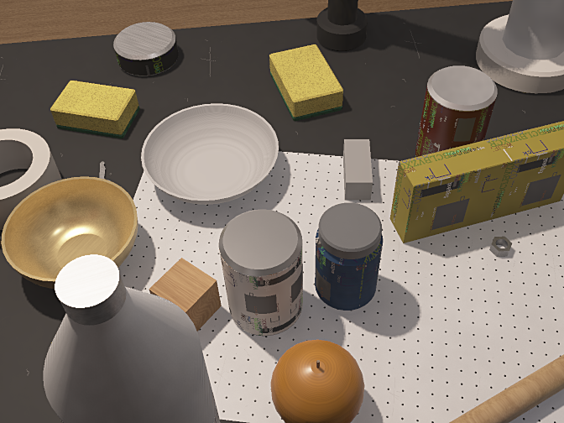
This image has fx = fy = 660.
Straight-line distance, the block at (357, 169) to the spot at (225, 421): 0.310 m.
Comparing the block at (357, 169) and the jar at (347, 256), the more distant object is the block.
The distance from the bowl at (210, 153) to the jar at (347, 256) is 0.281 m.
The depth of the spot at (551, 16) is 0.798 m.
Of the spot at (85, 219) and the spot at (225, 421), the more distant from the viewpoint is the spot at (85, 219).
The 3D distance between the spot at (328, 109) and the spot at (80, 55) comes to 0.372 m.
